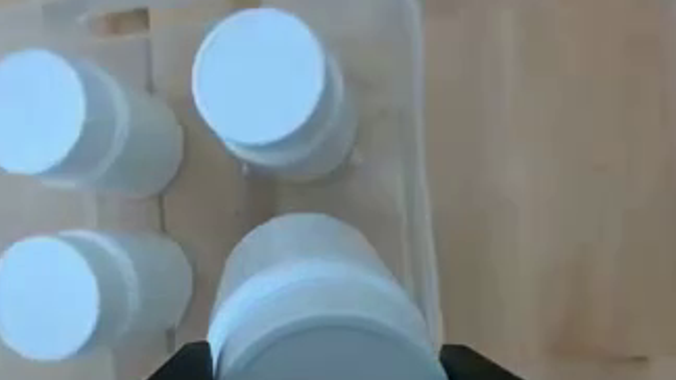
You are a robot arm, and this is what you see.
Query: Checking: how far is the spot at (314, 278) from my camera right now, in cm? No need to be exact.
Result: 10 centimetres
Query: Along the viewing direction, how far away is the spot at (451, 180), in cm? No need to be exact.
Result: 25 centimetres
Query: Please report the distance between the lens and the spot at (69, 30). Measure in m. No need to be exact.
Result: 0.27 metres
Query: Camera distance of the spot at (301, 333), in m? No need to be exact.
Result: 0.09 metres
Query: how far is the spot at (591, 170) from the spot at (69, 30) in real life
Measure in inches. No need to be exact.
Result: 8 inches
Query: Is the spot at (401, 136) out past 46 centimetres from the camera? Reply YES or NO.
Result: NO
